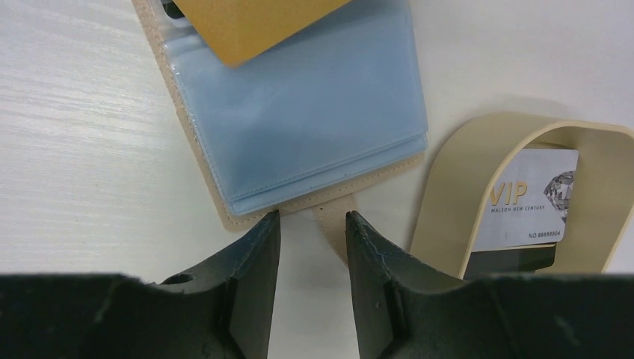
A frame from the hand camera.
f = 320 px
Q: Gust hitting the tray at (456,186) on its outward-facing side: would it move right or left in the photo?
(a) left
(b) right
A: a
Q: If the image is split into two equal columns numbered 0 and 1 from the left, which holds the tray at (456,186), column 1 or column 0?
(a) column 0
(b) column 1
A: b
